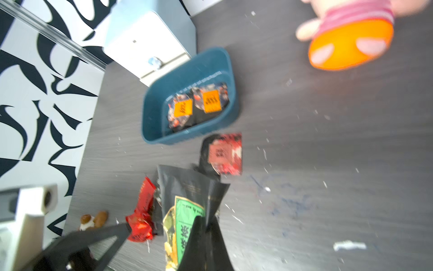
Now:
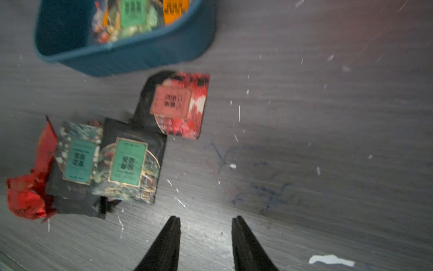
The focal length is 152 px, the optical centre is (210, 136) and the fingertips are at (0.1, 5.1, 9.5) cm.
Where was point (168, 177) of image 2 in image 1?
[226, 202]
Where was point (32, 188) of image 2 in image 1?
[144, 219]
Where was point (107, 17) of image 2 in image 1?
[176, 112]
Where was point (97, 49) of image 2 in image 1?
[180, 134]
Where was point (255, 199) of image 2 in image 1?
[287, 209]
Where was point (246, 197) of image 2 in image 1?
[280, 209]
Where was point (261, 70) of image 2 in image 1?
[273, 125]
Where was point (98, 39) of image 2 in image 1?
[172, 124]
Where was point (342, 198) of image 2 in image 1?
[346, 200]
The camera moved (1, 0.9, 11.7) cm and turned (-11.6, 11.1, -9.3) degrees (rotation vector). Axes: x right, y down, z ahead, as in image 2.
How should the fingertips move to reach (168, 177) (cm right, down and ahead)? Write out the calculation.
Same point in image 1: (226, 202)
Lens distortion: small
Without the rotation = (226, 202) rotated by (11.6, -11.1, 9.3) degrees = (189, 167)
Shift in x = 189 - 168 = 21 px
Pixels from centre = 189 - 210 = -21 px
Depth = (focal length * move right - pixels from centre * move ahead) / shift = (152 * 1 - (-21) * 11.7) / 21 = (152 - (-245.7)) / 21 = 397.7 / 21 = 18.9 cm
Right of the camera ≈ -5.2 cm
Down from the camera ≈ 4.8 cm
From the fingertips = (right, down, depth) - fingertips = (-5.2, 4.8, 18.9) - (0.1, 5.1, 9.5) = (-5.3, -0.3, 9.4) cm
Between the fingers? no
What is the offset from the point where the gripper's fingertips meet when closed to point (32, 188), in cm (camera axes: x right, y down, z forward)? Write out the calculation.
Same point in image 1: (144, 219)
Lens distortion: small
Without the rotation = (144, 219) rotated by (11.6, -11.1, 9.3) degrees = (102, 176)
Shift in x = 102 - 32 = 70 px
Pixels from centre = 102 - 210 = -108 px
Depth = (focal length * move right - pixels from centre * move ahead) / shift = (152 * 1 - (-108) * 11.7) / 70 = (152 - (-1263.6)) / 70 = 1415.6 / 70 = 20.2 cm
Right of the camera ≈ -23.7 cm
Down from the camera ≈ 6.5 cm
From the fingertips = (right, down, depth) - fingertips = (-23.7, 6.5, 20.2) - (0.1, 5.1, 9.5) = (-23.8, 1.4, 10.7) cm
Between the fingers? no
